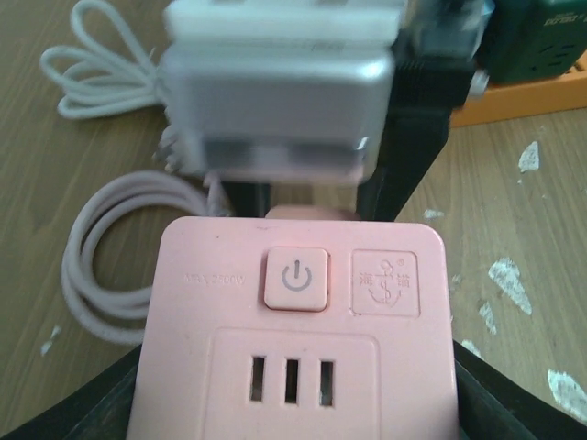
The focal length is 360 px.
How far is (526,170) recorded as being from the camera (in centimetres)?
24.7

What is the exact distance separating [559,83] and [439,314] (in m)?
0.261

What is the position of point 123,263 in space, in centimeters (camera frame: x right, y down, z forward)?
(-10.8, 2.5, 22.9)

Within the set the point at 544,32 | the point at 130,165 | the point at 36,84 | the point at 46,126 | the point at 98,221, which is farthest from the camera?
the point at 36,84

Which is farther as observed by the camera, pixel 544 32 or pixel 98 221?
pixel 98 221

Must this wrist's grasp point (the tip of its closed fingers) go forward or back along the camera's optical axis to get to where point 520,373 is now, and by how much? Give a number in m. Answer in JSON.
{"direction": "forward", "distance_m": 0.093}

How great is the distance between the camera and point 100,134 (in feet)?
0.921

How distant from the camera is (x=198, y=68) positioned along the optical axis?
0.200ft

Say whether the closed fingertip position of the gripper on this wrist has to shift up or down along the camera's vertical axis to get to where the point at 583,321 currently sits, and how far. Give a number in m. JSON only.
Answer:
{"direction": "down", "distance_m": 0.020}

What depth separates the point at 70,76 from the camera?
27.6 cm

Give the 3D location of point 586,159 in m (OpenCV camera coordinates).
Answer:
(0.206, -0.045, 0.249)

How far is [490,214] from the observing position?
0.232 metres

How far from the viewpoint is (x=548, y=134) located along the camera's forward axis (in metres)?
0.260

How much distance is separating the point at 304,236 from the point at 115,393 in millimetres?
44

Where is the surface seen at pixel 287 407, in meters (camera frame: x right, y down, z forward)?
(-0.001, 0.032, 0.062)

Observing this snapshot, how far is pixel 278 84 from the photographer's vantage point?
61 millimetres

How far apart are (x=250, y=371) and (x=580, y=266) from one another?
9.23 inches

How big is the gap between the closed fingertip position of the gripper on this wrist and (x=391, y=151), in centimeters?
7.6

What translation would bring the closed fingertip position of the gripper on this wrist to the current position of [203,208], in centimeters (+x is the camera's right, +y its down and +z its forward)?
(-5.9, -4.4, 14.1)

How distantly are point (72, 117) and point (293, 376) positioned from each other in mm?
293

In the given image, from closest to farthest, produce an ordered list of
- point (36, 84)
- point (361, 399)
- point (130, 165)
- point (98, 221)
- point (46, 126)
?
point (361, 399) < point (98, 221) < point (130, 165) < point (46, 126) < point (36, 84)

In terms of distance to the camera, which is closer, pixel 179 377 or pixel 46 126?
pixel 179 377

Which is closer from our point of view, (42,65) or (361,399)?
(361,399)

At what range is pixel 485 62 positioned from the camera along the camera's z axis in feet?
0.750

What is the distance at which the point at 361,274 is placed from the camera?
0.224ft

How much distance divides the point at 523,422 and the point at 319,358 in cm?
3.2
